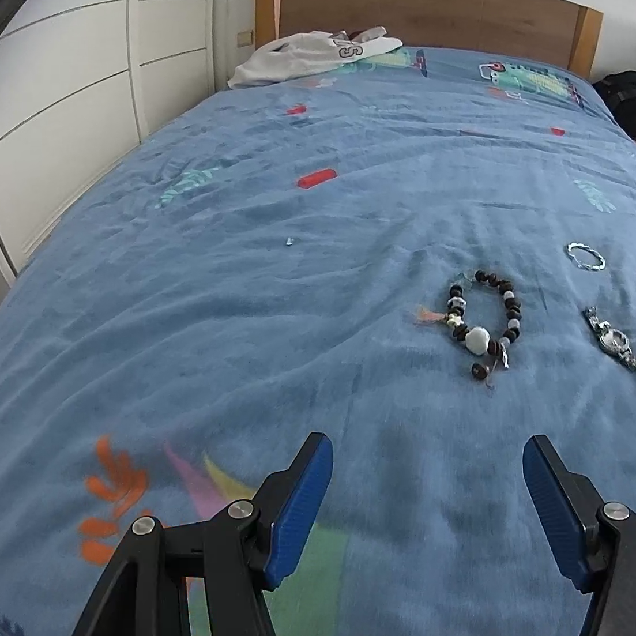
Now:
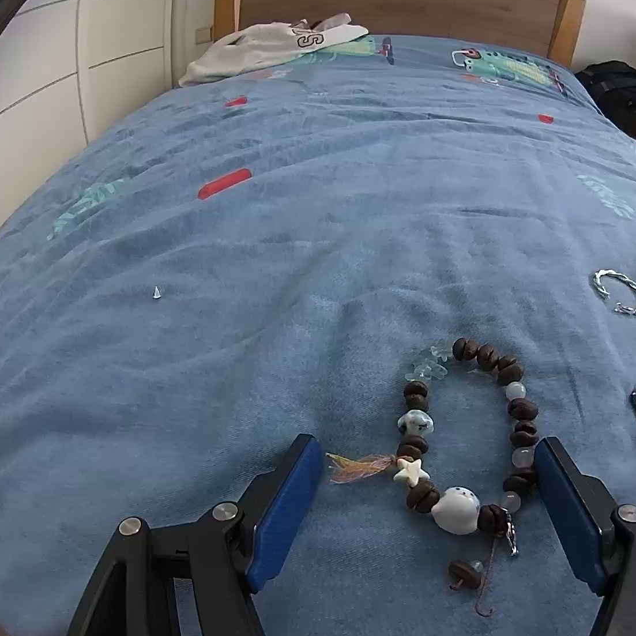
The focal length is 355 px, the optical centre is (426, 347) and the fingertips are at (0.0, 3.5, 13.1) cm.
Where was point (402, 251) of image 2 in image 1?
[446, 226]
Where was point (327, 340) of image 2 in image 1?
[407, 267]
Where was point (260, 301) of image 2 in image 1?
[365, 248]
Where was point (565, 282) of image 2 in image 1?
[544, 246]
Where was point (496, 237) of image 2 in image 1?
[503, 220]
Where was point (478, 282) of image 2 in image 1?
[490, 244]
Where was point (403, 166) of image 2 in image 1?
[445, 173]
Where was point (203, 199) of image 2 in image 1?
[306, 188]
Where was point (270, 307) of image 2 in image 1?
[370, 250]
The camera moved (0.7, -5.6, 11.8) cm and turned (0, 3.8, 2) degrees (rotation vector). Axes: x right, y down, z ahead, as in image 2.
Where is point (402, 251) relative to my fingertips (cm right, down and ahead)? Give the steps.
In image 1: (446, 226)
Lens distortion: too large to triangulate
Depth by eye ≈ 18.0 cm
Right of the camera ≈ -1.3 cm
Down from the camera ≈ -5.0 cm
From the fingertips = (right, down, depth) − fingertips = (-1.3, -5.0, 18.0) − (0.0, 3.5, 13.1) = (-1.3, -8.5, 4.9) cm
Is that point where the fingertips would close? no
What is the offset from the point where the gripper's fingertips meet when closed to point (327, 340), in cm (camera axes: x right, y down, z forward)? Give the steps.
In image 1: (407, 267)
Lens distortion: small
Corrected for the turn = (407, 267) rotated by (0, -3.8, -2) degrees = (380, 268)
Parallax in y = 268 − 340 = -72 px
Pixels from centre = 268 − 347 = -79 px
Depth = (focal length × move down − pixels from centre × move ahead) / parallax = (355 × (-5.6) − (-79) × 11.8) / (-72) = (-1988 − (-932.2)) / (-72) = -1055.8 / (-72) = 14.7 cm
Right of the camera = (x − centre x) × depth / focal length = (327 − 426) × 14.7 / 355 = -4.1 cm
Down from the camera = (y − centre y) × depth / focal length = (340 − 347) × 14.7 / 355 = -0.3 cm
From the fingertips = (right, down, depth) − fingertips = (-4.1, -0.3, 14.7) − (0.0, 3.5, 13.1) = (-4.1, -3.8, 1.6) cm
Is that point where the fingertips would close? no
